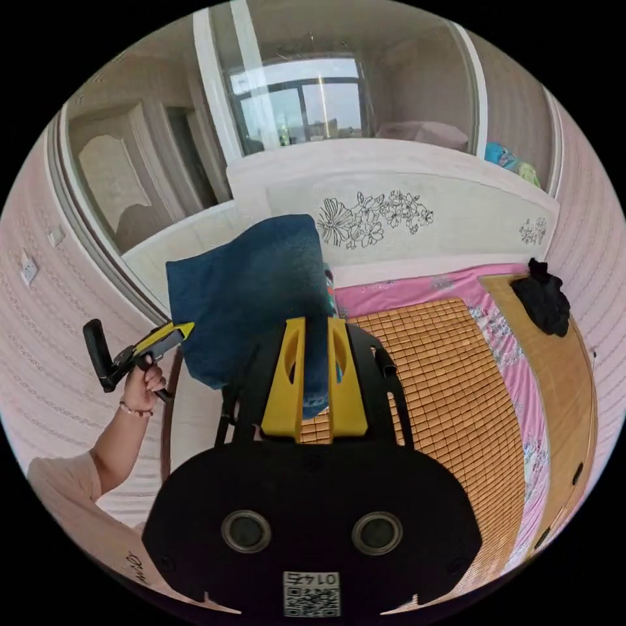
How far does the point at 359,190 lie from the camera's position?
1.344ft

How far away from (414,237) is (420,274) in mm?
149

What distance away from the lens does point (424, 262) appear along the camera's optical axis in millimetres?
570

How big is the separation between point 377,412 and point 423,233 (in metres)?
0.636

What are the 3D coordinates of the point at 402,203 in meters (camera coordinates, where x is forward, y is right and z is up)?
(0.434, 0.260, 0.333)

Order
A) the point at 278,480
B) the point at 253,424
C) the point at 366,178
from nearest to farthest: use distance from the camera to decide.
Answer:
1. the point at 278,480
2. the point at 253,424
3. the point at 366,178

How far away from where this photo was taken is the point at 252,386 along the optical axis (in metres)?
0.074

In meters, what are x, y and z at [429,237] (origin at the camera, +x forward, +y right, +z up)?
(0.509, 0.392, 0.274)

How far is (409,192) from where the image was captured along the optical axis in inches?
16.10

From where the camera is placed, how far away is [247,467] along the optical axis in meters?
0.041

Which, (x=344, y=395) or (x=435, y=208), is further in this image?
(x=435, y=208)

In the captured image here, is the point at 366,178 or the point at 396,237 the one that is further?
the point at 396,237

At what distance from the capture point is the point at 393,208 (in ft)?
1.458

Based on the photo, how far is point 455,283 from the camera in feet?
1.874

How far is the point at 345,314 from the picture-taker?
59.4cm

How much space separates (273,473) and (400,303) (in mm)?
629

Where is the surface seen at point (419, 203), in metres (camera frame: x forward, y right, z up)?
(0.430, 0.319, 0.346)

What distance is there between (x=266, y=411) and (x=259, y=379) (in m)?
0.016

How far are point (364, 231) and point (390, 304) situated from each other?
9.93 inches

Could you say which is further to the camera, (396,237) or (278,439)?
(396,237)

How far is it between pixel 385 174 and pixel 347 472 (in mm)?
578

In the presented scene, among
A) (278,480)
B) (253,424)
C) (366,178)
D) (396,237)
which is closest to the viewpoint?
(278,480)

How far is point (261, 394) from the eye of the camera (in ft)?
0.230
